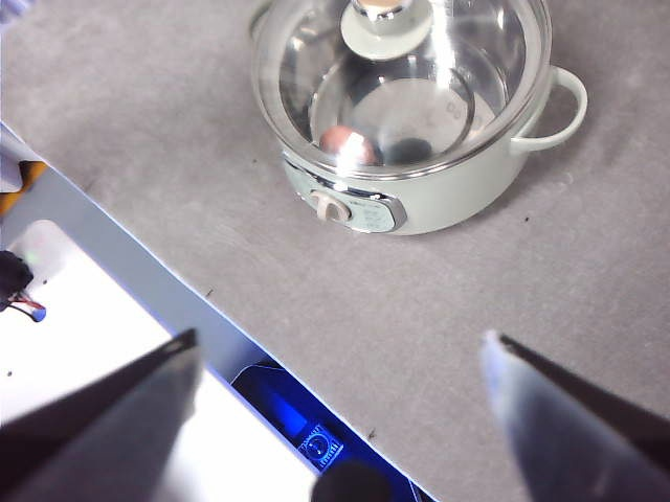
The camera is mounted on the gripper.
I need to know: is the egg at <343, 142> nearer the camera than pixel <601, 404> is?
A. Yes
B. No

B

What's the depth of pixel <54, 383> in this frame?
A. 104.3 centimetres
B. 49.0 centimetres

B

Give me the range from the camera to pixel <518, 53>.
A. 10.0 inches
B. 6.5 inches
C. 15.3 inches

C

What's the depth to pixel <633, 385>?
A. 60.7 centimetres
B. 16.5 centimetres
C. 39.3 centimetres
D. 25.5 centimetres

C

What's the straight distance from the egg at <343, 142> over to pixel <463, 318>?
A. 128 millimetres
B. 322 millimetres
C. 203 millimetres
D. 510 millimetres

C

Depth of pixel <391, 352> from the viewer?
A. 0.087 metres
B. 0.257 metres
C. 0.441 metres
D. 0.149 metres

C

